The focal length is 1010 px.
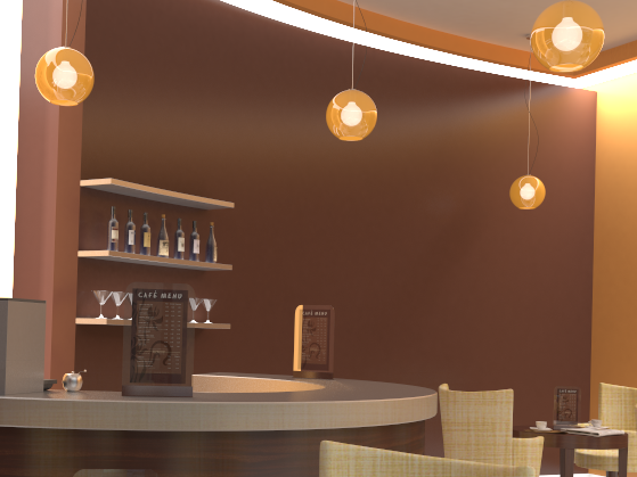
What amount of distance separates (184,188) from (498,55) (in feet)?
11.7

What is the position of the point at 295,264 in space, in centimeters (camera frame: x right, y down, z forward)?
(-18, 21, 804)

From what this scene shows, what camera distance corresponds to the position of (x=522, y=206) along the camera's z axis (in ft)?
29.0

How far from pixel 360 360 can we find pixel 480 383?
4.51 ft

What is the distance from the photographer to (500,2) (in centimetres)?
820

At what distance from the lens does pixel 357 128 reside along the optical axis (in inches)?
232

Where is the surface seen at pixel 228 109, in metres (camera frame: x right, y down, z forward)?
(-0.67, -0.96, 7.59)

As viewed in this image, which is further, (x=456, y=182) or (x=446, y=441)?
(x=456, y=182)

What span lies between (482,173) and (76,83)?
5.06 metres

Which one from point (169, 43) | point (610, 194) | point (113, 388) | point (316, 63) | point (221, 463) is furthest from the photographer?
point (610, 194)

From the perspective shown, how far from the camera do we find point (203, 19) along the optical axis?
7425 mm

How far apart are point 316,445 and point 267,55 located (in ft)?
15.8

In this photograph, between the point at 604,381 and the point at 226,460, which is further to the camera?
the point at 604,381

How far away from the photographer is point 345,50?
8.54m

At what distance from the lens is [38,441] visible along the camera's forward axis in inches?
132

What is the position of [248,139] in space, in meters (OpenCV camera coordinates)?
(-0.53, -0.75, 7.75)

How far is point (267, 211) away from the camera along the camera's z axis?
7854 mm

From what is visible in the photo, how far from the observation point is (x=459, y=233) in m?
9.19

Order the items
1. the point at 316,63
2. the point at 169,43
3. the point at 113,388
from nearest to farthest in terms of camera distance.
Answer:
1. the point at 113,388
2. the point at 169,43
3. the point at 316,63

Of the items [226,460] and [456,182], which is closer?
[226,460]

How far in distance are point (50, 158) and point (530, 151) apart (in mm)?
4582

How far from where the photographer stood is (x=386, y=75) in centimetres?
882

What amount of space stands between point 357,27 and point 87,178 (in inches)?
118
